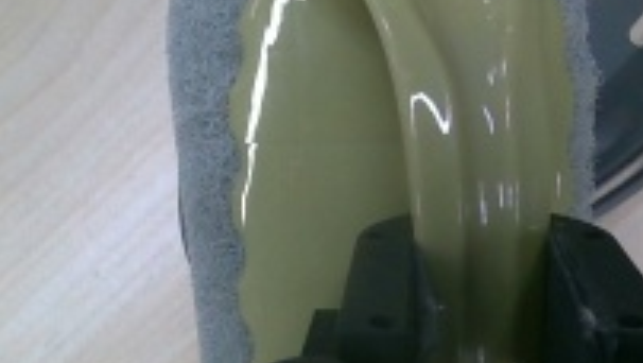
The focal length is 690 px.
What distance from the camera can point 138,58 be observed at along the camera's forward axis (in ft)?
0.80

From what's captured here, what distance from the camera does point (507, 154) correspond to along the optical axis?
103 millimetres

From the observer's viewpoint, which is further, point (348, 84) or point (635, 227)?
point (635, 227)

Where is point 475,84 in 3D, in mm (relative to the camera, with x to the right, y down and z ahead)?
(24, -15, 104)

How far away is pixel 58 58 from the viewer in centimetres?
24.4

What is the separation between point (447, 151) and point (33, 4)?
0.19 metres

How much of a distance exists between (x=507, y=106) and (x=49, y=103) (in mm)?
184

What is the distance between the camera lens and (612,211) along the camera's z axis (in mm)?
238

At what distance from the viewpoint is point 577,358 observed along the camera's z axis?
0.08 m

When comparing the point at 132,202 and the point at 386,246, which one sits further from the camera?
the point at 132,202

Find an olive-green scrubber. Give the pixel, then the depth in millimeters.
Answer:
[377, 167], 112 millimeters

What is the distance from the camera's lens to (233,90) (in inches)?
4.53

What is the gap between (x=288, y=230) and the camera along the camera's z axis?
0.12 m

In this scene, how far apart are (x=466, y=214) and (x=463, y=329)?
0.057 feet

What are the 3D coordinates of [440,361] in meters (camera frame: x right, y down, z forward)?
(0.018, 0.027, 0.101)

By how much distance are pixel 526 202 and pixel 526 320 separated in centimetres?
1.8

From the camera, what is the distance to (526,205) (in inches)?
4.05
